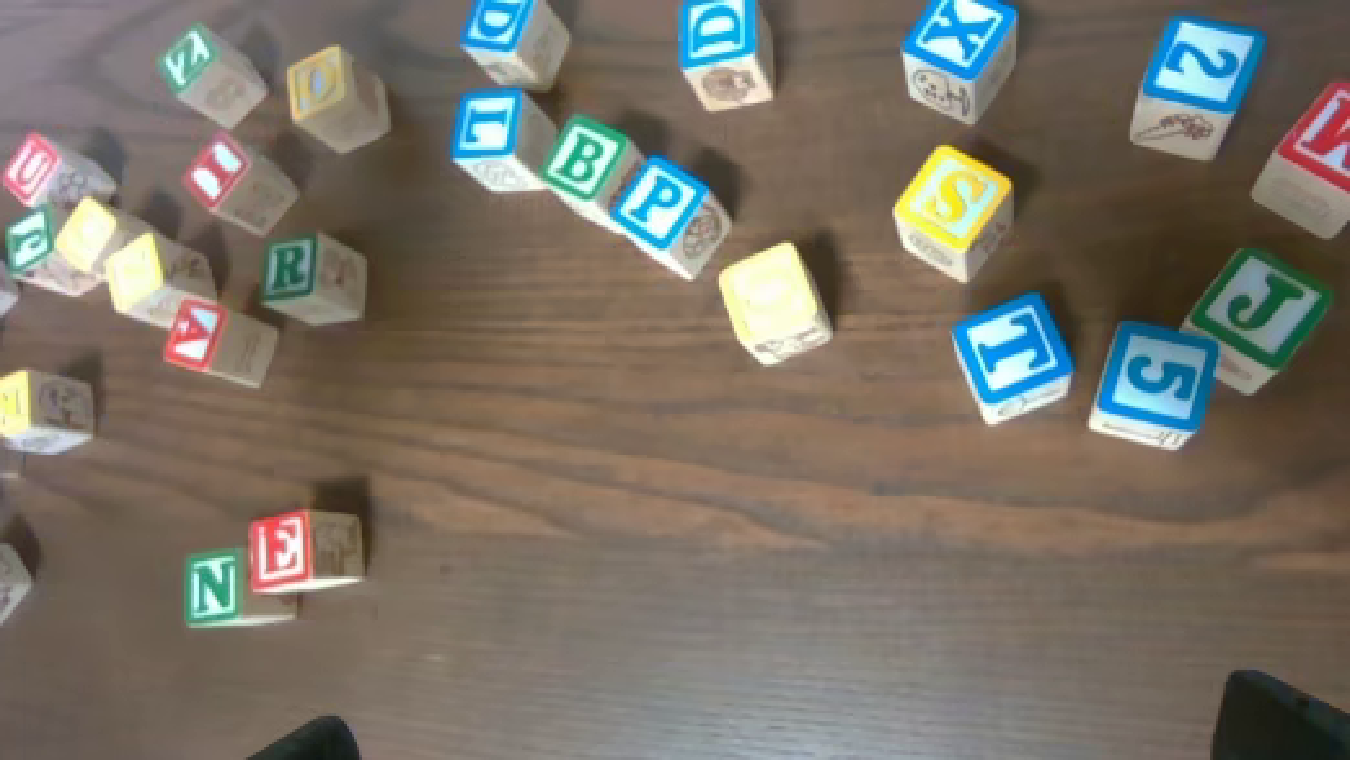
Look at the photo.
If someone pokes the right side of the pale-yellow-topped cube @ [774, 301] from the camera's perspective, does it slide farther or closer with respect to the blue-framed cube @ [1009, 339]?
Farther.
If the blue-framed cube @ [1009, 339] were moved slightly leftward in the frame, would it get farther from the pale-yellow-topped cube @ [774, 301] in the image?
No.
